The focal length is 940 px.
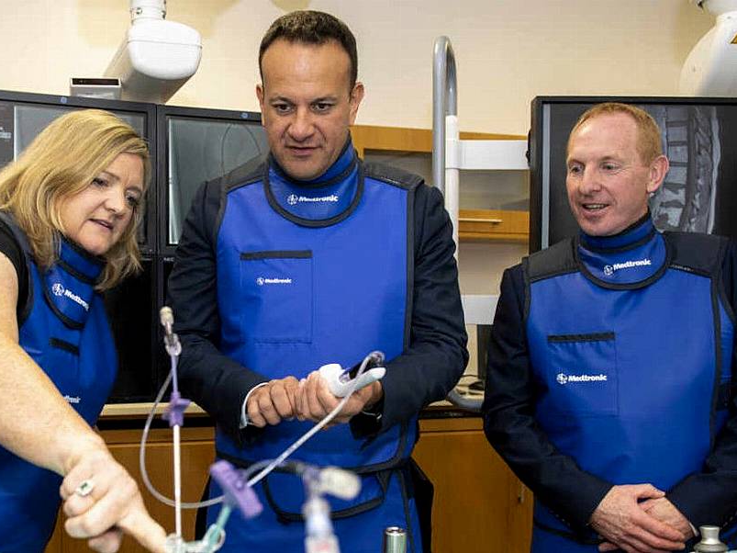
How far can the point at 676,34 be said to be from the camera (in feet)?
15.6

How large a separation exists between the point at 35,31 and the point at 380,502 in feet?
10.2

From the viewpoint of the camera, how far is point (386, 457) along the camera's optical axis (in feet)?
5.01

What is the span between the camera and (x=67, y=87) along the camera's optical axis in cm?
397

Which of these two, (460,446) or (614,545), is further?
(460,446)

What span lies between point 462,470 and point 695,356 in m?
1.55

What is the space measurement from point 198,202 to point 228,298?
186 mm

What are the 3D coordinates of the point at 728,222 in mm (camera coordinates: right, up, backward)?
(891, 133, -2373)

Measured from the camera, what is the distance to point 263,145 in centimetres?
257

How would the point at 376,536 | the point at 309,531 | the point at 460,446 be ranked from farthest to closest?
1. the point at 460,446
2. the point at 376,536
3. the point at 309,531

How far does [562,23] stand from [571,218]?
2.66 meters

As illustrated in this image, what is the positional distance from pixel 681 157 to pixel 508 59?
2344mm

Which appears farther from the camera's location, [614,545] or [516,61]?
[516,61]

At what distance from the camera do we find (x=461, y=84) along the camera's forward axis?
4.49 metres

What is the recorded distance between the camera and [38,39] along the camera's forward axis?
12.8ft

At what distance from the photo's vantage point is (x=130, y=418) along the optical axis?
2703 millimetres

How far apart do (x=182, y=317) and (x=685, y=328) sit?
36.4 inches

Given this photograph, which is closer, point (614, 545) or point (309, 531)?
point (309, 531)

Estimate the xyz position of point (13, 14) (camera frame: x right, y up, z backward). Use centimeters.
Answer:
(-149, 110, -386)

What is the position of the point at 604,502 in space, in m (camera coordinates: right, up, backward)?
(0.41, -0.39, -1.64)

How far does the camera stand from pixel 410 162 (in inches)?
161

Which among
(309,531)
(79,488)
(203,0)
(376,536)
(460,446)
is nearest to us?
(309,531)

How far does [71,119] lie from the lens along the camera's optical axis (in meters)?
1.36
